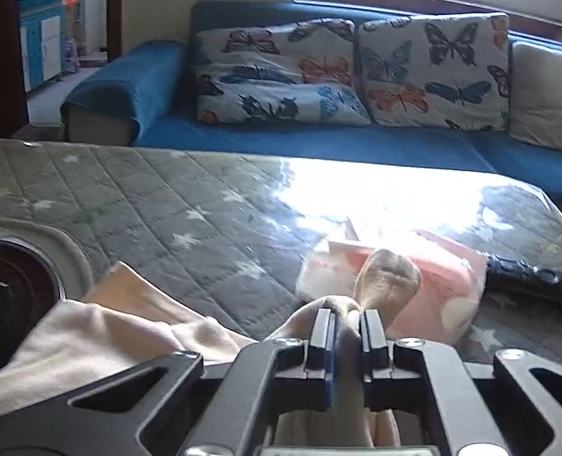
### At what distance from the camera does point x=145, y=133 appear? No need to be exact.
approx. 139 cm

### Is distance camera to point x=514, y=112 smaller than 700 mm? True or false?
false

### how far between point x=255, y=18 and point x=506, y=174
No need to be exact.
approx. 112 cm

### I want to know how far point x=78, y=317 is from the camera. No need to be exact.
approx. 30 cm

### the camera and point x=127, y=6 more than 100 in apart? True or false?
false

